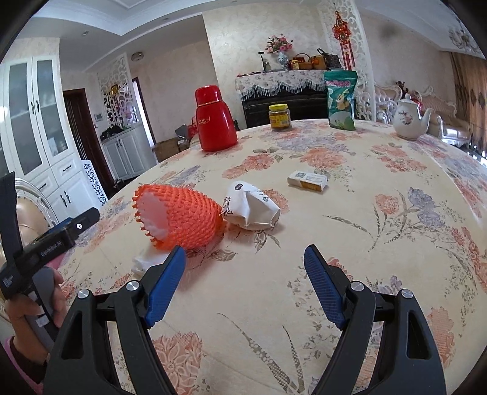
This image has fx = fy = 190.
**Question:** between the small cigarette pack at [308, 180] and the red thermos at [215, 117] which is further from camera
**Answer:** That's the red thermos.

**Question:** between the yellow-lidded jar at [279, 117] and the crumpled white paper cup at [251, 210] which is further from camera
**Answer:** That's the yellow-lidded jar.

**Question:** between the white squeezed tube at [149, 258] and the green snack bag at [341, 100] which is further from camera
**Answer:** That's the green snack bag.

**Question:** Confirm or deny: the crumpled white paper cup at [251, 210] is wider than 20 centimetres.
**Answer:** No

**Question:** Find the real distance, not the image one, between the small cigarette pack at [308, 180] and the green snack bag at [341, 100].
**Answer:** approx 496 millimetres

